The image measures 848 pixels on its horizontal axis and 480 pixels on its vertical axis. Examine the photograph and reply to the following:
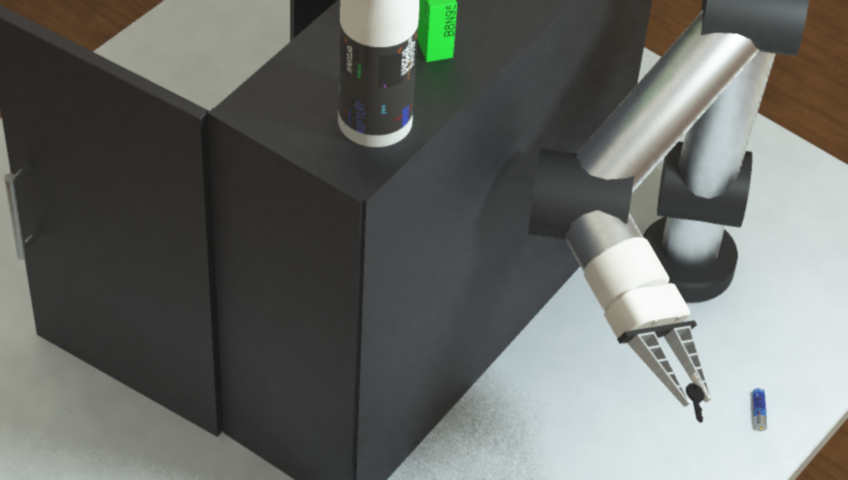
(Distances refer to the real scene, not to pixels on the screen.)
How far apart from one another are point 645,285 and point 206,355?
0.48 m

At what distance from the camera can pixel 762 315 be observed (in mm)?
2382

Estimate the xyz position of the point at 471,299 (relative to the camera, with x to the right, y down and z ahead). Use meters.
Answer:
(0.050, 0.063, 2.151)

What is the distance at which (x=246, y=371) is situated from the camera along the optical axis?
2117 mm

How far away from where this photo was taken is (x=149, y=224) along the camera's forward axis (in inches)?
79.45

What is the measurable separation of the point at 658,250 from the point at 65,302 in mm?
691

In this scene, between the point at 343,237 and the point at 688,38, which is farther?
the point at 688,38

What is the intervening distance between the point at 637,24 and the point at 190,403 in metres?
0.63

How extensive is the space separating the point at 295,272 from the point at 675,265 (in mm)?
609

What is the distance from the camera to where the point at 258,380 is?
6.933 feet

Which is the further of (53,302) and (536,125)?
(53,302)

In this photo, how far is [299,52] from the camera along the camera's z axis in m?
1.91

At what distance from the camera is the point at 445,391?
222.8cm

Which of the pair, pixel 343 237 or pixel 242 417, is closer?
pixel 343 237

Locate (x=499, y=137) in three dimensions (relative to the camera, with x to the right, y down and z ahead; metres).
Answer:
(0.074, -0.100, 1.988)

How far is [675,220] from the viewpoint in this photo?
2332 mm

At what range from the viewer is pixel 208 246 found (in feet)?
6.52
